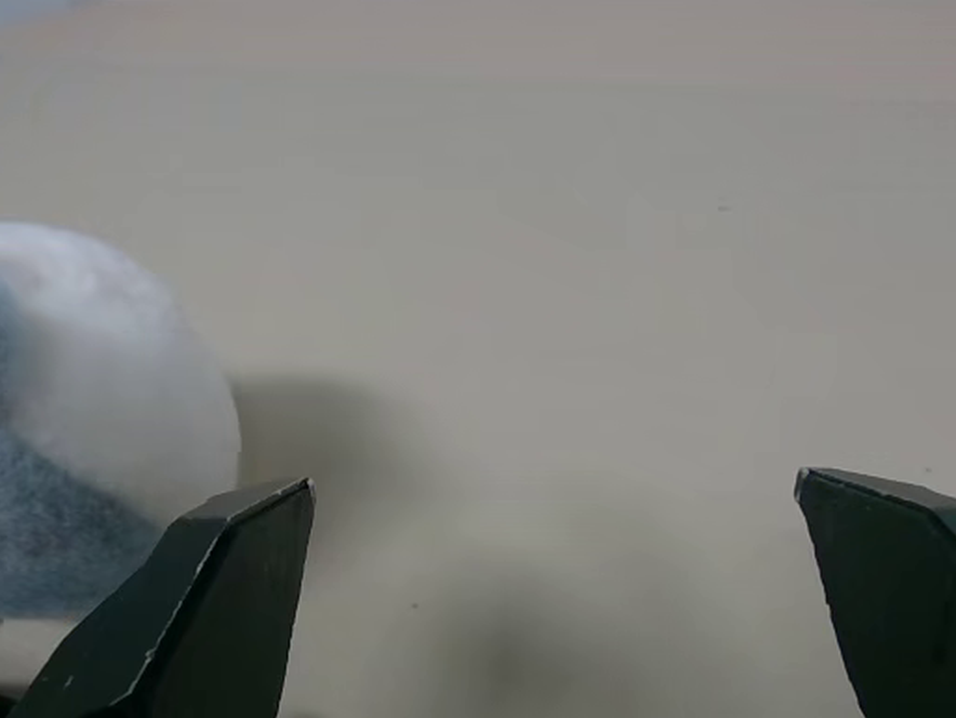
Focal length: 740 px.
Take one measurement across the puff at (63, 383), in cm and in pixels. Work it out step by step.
True size ~ 6.9 cm
Endpoints: (63, 231), (63, 618)
Size in pixels = 618 - 231 = 387 px
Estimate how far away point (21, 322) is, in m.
0.10
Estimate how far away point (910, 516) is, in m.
0.08
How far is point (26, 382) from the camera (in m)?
0.11
